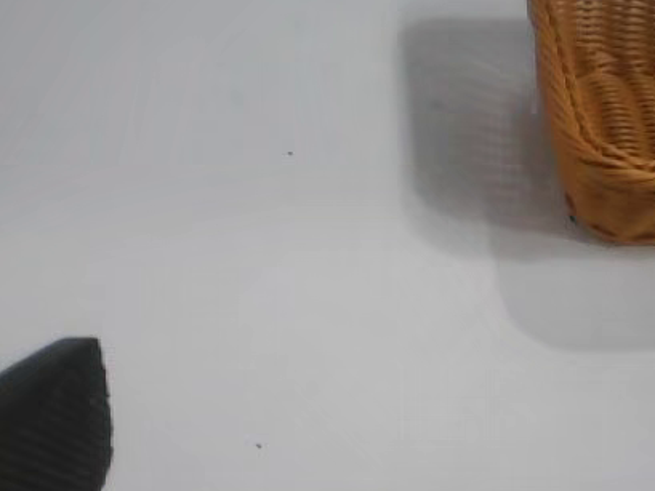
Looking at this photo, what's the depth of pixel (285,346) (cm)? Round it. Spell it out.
Forty-two centimetres
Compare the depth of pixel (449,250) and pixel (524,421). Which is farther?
Pixel (449,250)
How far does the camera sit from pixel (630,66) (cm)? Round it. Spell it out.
Fifty-one centimetres
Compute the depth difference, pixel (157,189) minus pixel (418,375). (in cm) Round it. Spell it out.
Seven centimetres
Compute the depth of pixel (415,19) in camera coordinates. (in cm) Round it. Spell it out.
Fifty-six centimetres
